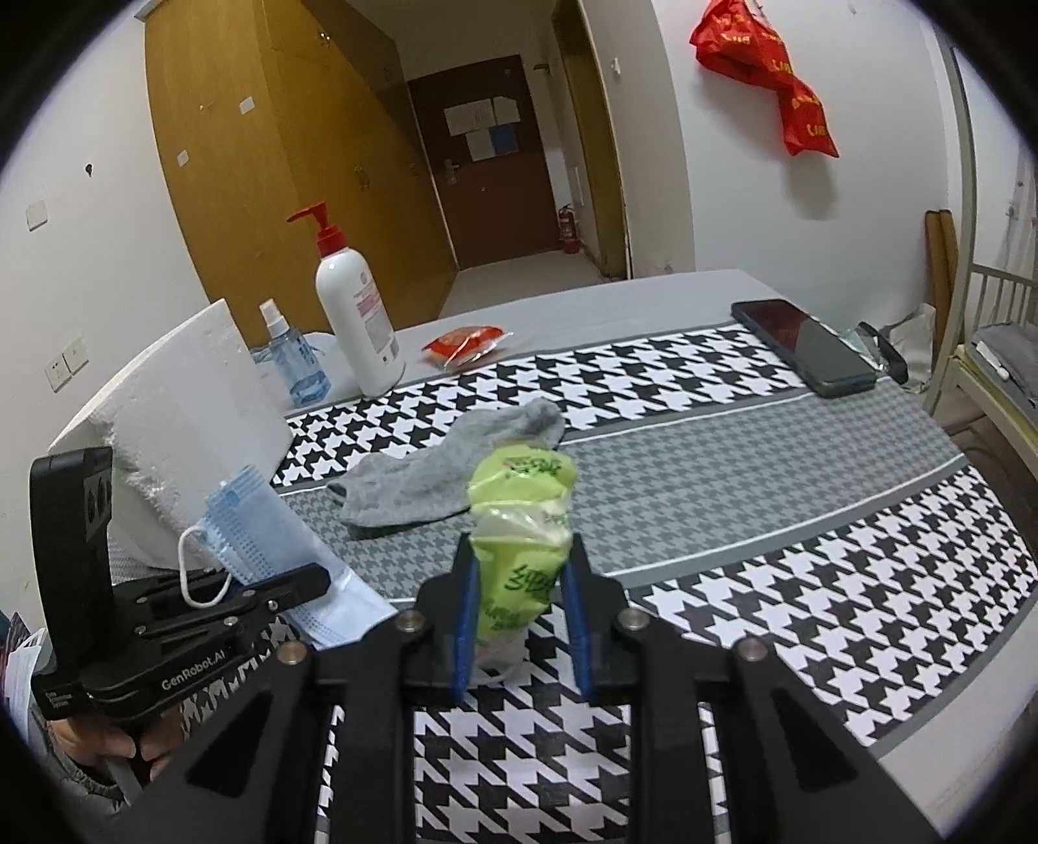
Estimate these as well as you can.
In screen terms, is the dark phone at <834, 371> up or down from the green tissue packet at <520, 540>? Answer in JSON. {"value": "up"}
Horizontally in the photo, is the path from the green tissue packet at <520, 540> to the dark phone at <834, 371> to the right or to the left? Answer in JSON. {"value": "right"}
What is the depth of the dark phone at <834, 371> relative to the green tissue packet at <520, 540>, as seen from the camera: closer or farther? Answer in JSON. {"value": "farther"}
